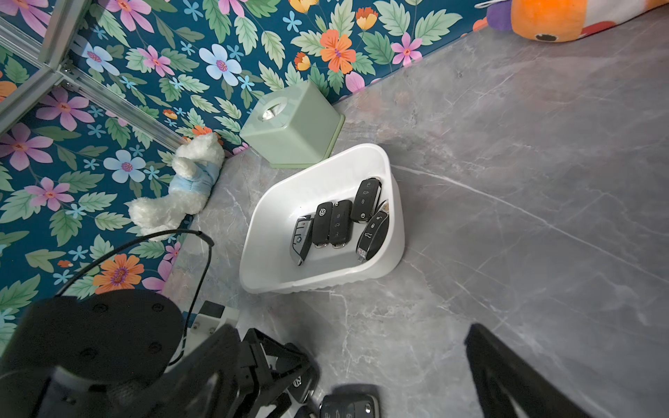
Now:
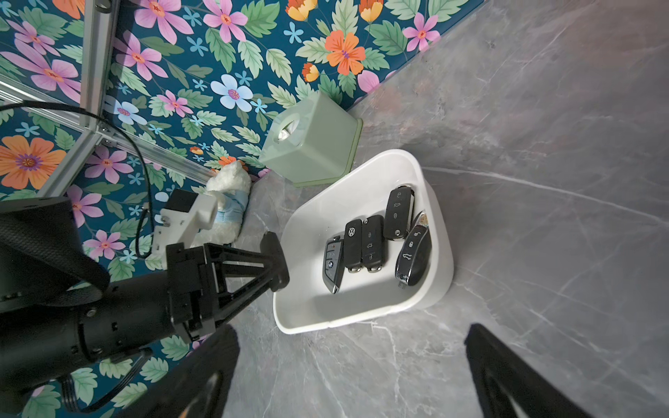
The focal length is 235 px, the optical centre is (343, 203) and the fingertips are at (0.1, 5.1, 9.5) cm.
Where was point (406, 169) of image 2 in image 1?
[377, 163]
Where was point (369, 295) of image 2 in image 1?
[330, 266]
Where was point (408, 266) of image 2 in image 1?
[368, 243]
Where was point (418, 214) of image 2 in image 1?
[382, 202]
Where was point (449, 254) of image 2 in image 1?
[402, 237]
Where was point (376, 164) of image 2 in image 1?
[352, 154]
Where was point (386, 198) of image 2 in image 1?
[357, 186]
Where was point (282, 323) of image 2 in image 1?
[247, 284]
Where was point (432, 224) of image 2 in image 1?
[392, 211]
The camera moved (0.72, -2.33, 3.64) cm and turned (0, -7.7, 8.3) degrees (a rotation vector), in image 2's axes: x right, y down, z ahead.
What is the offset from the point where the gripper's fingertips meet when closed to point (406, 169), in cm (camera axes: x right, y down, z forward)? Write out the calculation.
Match in image 1: (377, 163)
Lens distortion: small
Without the rotation = (377, 163) rotated by (0, 7.7, -8.3) degrees = (404, 155)
Parallax in y = 155 - 169 = -14 px
Pixels from centre = 155 - 203 = -48 px
Depth = (focal length × move down - pixels from centre × move ahead) / parallax = (235 × (-2.33) - (-48) × 3.64) / (-14) = (-547.55 - (-174.72)) / (-14) = -372.83 / (-14) = 26.6 cm
Right of the camera ≈ 7.0 cm
Down from the camera ≈ -3.6 cm
Offset = (right, down, depth) - fingertips = (7.0, -3.6, 26.6) - (0.1, 5.1, 9.5) = (6.9, -8.7, 17.1) cm
Would closing now pinch that exact spot? no
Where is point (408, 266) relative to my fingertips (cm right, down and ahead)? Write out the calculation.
Match in image 1: (368, 243)
Lens distortion: small
Without the rotation = (368, 243) rotated by (0, 7.7, -8.3) degrees = (406, 238)
Parallax in y = 238 - 266 = -28 px
Pixels from centre = 238 - 203 = 35 px
Depth = (focal length × move down - pixels from centre × move ahead) / parallax = (235 × (-2.33) - 35 × 3.64) / (-28) = (-547.55 - 127.4) / (-28) = -674.95 / (-28) = 24.1 cm
Right of the camera ≈ 6.6 cm
Down from the camera ≈ 6.0 cm
Offset = (right, down, depth) - fingertips = (6.6, 6.0, 24.1) - (0.1, 5.1, 9.5) = (6.5, 0.9, 14.6) cm
Would closing now pinch that exact spot? no
